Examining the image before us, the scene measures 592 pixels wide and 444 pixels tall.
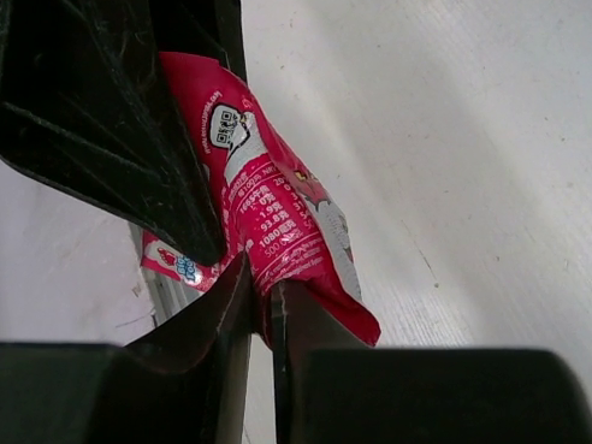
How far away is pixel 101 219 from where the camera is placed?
1.336ft

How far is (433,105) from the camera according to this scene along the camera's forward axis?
276 millimetres

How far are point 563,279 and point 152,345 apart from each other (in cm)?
21.8

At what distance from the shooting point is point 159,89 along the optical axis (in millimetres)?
124

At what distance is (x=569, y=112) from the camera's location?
240 mm

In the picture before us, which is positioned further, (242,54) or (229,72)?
(242,54)

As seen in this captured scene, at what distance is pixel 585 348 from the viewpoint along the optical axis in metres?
0.223

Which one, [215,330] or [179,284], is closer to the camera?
[215,330]

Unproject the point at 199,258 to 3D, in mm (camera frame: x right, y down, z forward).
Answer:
(-30, 11, 146)

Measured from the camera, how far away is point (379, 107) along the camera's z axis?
294 millimetres

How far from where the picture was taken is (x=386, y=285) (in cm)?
27.6

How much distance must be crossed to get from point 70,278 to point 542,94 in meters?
0.395

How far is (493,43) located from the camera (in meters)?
0.264

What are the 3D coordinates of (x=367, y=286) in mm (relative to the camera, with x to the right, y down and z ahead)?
(42, 38, 282)

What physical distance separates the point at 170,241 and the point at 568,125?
0.207 m

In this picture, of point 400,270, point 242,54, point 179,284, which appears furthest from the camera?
point 179,284

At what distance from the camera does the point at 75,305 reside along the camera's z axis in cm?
41.4

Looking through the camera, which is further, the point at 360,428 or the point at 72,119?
the point at 72,119

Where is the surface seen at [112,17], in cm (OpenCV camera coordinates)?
(-4.3, -4.8, 10.8)

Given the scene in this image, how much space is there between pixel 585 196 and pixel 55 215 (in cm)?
43.3

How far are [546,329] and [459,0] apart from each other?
0.191 meters

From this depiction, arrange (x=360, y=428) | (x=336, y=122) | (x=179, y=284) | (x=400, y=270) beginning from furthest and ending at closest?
1. (x=179, y=284)
2. (x=336, y=122)
3. (x=400, y=270)
4. (x=360, y=428)

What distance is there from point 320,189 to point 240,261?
31 millimetres
